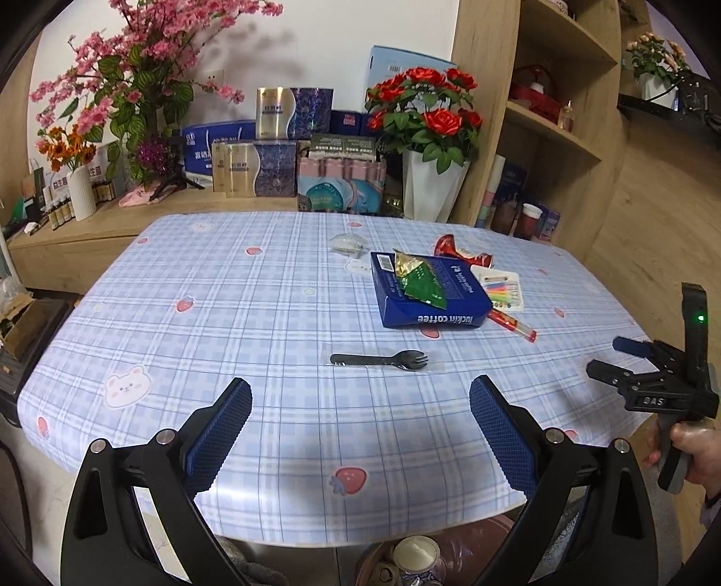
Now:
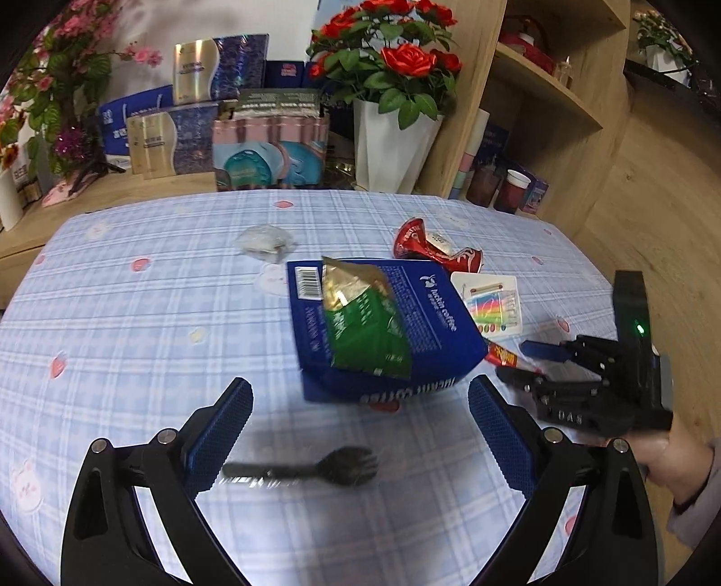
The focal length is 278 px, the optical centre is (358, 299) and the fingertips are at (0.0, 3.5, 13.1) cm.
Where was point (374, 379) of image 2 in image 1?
[426, 306]
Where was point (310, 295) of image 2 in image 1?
[387, 268]
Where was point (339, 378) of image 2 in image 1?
[407, 304]
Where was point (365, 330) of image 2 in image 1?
[420, 281]
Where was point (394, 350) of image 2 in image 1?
[437, 293]
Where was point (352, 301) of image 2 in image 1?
[412, 270]
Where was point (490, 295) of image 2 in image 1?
[498, 283]
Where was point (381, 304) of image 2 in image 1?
[429, 271]
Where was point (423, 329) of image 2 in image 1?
[452, 289]
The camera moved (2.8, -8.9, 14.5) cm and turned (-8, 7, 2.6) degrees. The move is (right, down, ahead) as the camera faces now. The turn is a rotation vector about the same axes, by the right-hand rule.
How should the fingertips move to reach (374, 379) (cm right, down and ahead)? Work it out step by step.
In image 1: (426, 306)
Lens distortion: small
Corrected for the turn = (426, 306) rotated by (8, -7, -2.6) degrees = (391, 265)
Disparity in y = 265 - 379 = -114 px
Pixels from centre = 265 - 299 = -34 px
Depth = (focal length * move down - pixels from centre * move ahead) / disparity = (278 * (-8.9) - (-34) * 14.5) / (-114) = (-2474.2 - (-493)) / (-114) = -1981.2 / (-114) = 17.4 cm
Right of the camera = (x - centre x) * depth / focal length = (374 - 358) * 17.4 / 278 = 1.0 cm
Down from the camera = (y - centre y) * depth / focal length = (379 - 299) * 17.4 / 278 = 5.0 cm
From the fingertips = (right, down, depth) - fingertips = (1.0, 5.0, 17.4) - (0.0, 3.5, 13.1) = (1.0, 1.5, 4.3) cm
Between the fingers? no
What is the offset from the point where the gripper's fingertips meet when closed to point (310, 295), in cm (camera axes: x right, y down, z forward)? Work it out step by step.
In image 1: (387, 268)
Lens distortion: small
Corrected for the turn = (387, 268) rotated by (8, -7, -2.6) degrees = (351, 227)
Disparity in y = 227 - 295 = -68 px
Pixels from centre = 227 - 299 = -72 px
Depth = (focal length * move down - pixels from centre * move ahead) / disparity = (278 * (-8.9) - (-72) * 14.5) / (-68) = (-2474.2 - (-1044)) / (-68) = -1430.2 / (-68) = 21.0 cm
Right of the camera = (x - centre x) * depth / focal length = (310 - 358) * 21.0 / 278 = -3.6 cm
Down from the camera = (y - centre y) * depth / focal length = (295 - 299) * 21.0 / 278 = -0.3 cm
From the fingertips = (right, down, depth) - fingertips = (-3.6, -0.3, 21.0) - (0.0, 3.5, 13.1) = (-3.6, -3.8, 7.9) cm
Between the fingers? no
